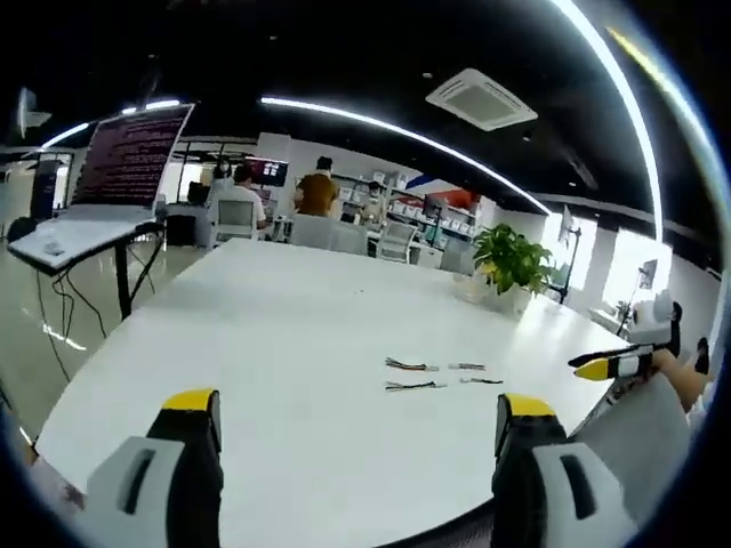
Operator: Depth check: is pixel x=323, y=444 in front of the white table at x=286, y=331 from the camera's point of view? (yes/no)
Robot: Yes
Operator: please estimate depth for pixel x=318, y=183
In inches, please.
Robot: 96.7
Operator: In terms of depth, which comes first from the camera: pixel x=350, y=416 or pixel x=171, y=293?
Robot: pixel x=350, y=416
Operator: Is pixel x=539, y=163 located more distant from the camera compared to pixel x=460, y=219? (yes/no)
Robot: No
